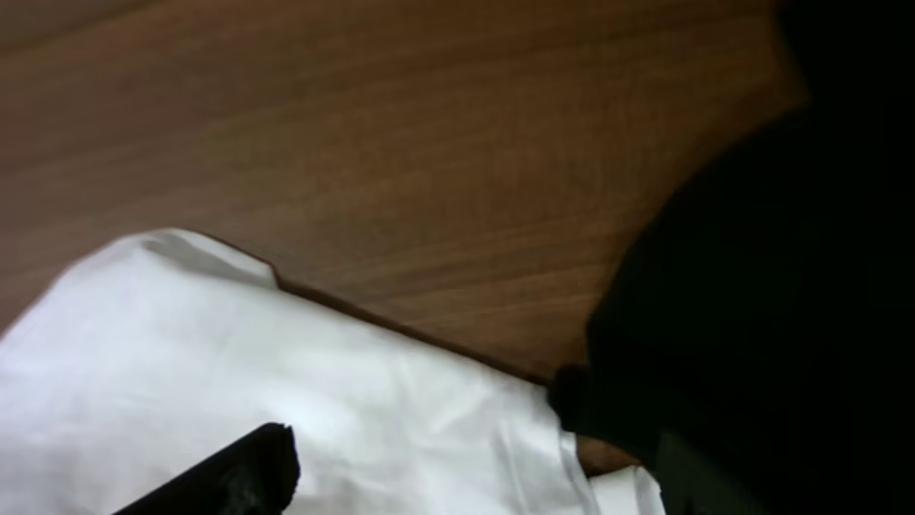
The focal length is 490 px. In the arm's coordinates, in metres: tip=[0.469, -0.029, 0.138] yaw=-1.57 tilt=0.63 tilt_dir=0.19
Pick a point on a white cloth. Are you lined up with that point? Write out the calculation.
White cloth: pixel (166, 354)
Spot straight below the gripper: (519, 398)
Gap right in the image ≈ -0.201 m
Gap up in the image ≈ 0.021 m
Image right, in the arm's axes = (cos(yaw), sin(yaw)) = (cos(-1.57), sin(-1.57)) = (0.001, -1.000)
Image up, in the arm's axes = (-sin(yaw), cos(yaw)) = (1.000, 0.001)
Move = gap right · image right + gap up · image up = -0.201 · (0.001, -1.000) + 0.021 · (1.000, 0.001) = (0.021, 0.201) m
Goal = tip + move = (0.469, -0.029) + (0.021, 0.201) = (0.490, 0.172) m
Distance to move = √(0.021² + 0.201²) = 0.202 m
Lined up (within 0.02 m)? 0.202 ≥ 0.02, so no
